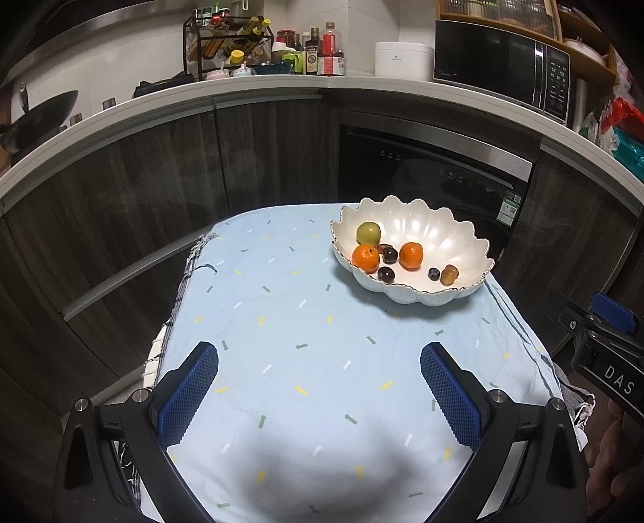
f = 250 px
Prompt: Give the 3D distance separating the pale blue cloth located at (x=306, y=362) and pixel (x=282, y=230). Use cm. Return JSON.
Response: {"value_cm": 30.9}

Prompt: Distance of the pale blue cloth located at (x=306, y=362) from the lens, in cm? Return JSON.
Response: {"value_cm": 29.0}

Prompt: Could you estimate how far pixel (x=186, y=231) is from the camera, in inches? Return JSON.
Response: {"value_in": 23.2}

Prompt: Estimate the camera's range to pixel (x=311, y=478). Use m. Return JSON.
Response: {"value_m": 0.180}

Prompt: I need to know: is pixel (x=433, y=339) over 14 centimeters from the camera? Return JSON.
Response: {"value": true}

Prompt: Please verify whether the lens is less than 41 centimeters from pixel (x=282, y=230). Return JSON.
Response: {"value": false}

